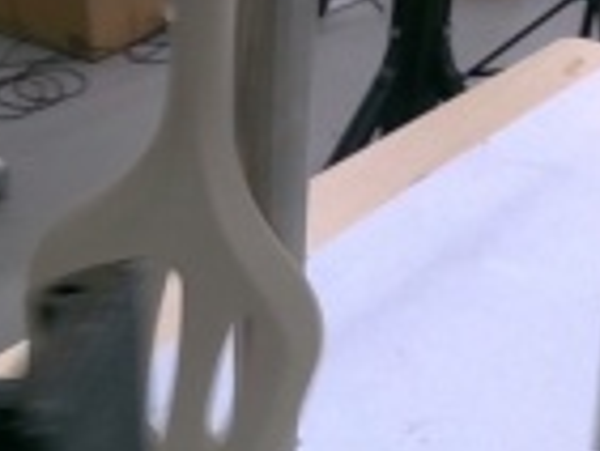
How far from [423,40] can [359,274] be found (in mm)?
1187

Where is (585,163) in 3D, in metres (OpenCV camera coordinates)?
(0.200, -0.043, 0.655)

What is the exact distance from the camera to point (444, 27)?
165.9 centimetres

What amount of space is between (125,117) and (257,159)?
1.964 meters

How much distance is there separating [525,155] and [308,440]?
0.327 metres

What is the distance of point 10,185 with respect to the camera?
6.050ft

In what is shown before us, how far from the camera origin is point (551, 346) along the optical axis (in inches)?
18.94

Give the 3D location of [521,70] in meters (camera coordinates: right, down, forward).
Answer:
(0.193, -0.135, 0.823)

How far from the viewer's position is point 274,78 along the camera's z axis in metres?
0.201

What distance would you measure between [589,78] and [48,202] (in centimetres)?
123.8

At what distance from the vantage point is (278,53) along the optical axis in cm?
19.8

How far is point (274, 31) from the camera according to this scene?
7.68 inches

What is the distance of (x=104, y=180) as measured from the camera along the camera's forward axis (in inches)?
73.73

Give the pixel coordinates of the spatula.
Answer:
(210, 291)

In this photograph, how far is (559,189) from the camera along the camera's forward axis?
62.2cm
